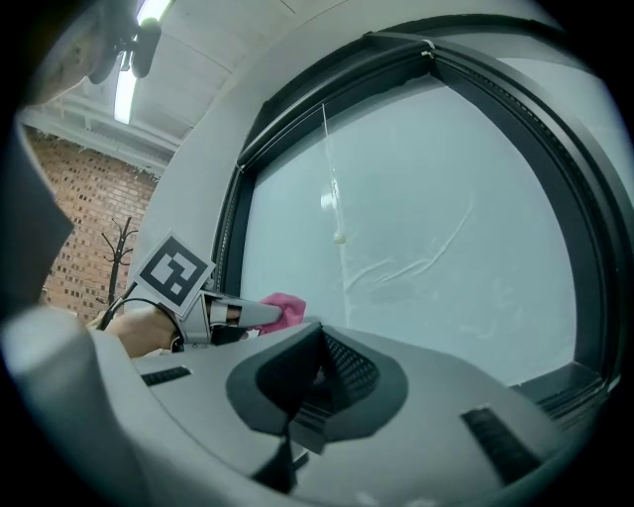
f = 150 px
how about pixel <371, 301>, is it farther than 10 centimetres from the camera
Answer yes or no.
Yes.
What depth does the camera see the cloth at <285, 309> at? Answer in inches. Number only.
9.0
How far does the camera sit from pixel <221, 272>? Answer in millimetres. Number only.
453
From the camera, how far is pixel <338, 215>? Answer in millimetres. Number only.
306
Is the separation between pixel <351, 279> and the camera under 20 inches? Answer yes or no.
Yes.
